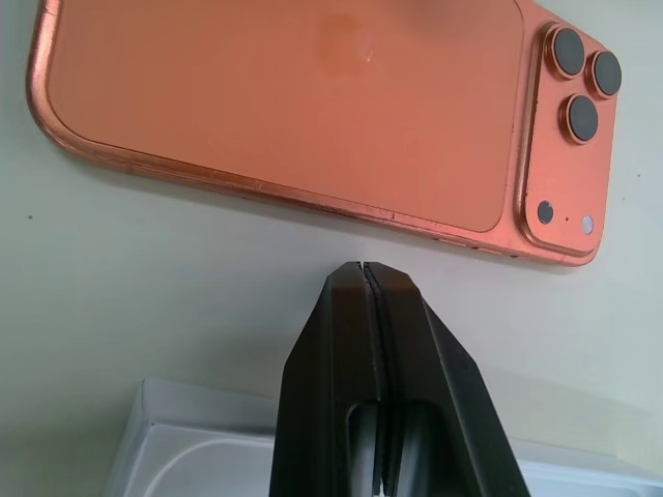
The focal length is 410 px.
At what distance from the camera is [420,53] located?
4.16 inches

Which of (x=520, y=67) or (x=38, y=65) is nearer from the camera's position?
(x=38, y=65)

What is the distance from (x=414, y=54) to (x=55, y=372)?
111 millimetres

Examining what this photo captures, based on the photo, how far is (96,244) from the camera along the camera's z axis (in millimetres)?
84

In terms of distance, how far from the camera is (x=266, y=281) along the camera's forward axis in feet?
0.317

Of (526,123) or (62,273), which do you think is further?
(526,123)

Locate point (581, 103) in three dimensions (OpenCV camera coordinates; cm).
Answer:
(8.1, -4.6, 12.7)

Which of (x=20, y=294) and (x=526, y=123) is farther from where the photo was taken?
(x=526, y=123)

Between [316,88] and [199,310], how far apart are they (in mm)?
57

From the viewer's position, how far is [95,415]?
84 mm

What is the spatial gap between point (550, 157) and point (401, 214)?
5.8cm

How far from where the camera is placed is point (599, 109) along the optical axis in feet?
0.440

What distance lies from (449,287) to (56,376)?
0.098m

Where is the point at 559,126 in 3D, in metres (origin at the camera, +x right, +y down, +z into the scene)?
(0.073, -0.038, 0.126)

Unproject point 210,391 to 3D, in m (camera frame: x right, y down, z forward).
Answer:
(-0.025, 0.032, 0.090)

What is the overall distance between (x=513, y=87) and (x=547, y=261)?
0.055 meters

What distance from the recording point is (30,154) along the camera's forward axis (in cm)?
7.7

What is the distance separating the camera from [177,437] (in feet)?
0.242

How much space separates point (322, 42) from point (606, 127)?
0.103 meters

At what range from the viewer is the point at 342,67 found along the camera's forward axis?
0.097 metres

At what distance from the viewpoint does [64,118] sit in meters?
0.075
